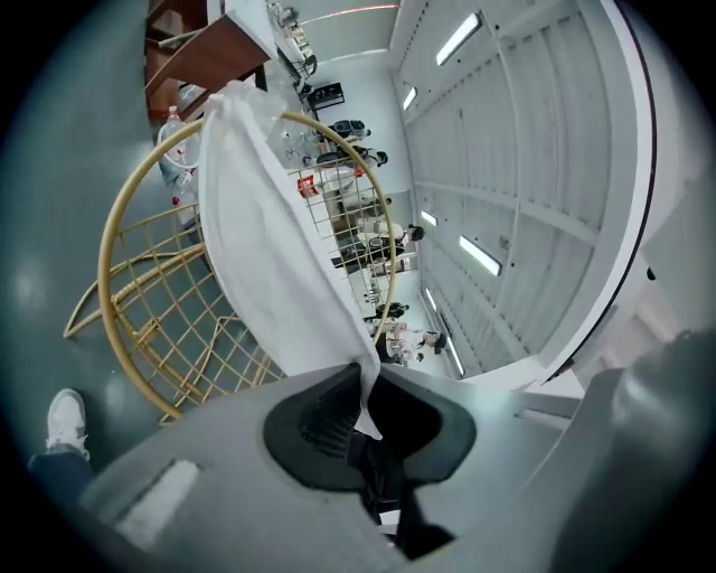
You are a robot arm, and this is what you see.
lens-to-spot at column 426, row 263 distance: 5.15 meters.
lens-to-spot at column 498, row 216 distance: 1.85 meters.
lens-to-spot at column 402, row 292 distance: 5.36 meters.
